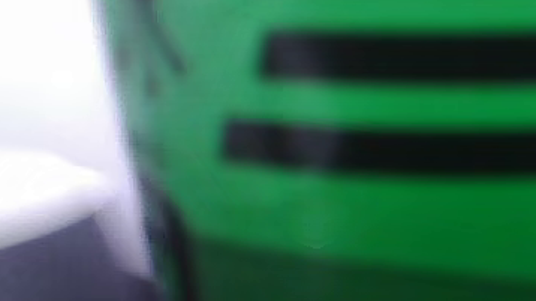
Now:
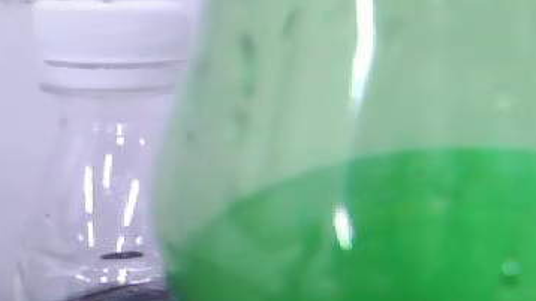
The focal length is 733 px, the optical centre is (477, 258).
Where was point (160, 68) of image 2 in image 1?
out of view
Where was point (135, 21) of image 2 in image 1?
out of view
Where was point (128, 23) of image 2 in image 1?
out of view
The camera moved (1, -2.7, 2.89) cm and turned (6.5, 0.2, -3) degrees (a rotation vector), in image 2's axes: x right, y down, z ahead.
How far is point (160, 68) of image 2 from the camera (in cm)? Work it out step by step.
Match in image 1: out of view, so can't triangulate
Estimated depth ≈ 15.3 cm
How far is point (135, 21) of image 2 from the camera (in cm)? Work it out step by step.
Match in image 1: out of view, so can't triangulate
Estimated depth ≈ 14.7 cm
